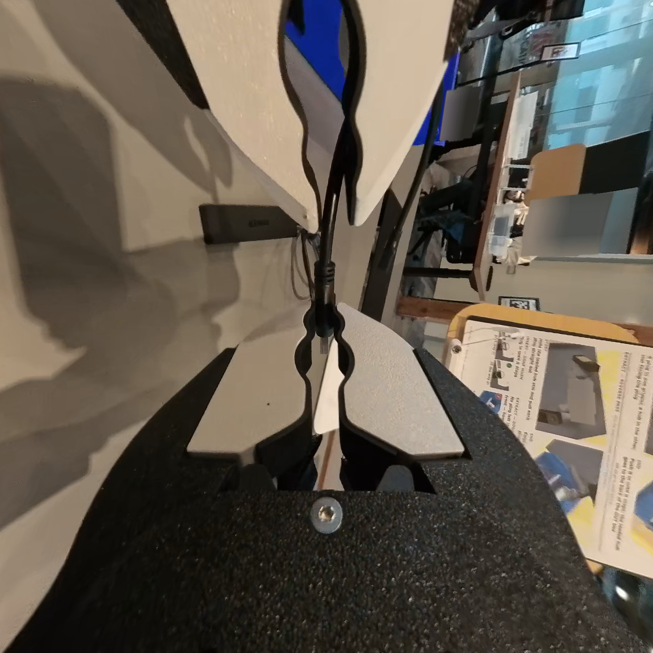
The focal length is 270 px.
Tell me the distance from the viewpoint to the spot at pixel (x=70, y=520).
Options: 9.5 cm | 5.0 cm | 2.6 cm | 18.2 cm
18.2 cm
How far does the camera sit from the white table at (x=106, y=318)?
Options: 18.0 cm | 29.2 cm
18.0 cm
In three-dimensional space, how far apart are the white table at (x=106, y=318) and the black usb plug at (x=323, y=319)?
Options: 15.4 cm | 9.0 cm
15.4 cm
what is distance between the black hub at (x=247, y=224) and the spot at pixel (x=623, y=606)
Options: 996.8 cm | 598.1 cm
598.1 cm
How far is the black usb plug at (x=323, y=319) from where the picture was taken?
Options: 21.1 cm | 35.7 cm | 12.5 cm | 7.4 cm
12.5 cm
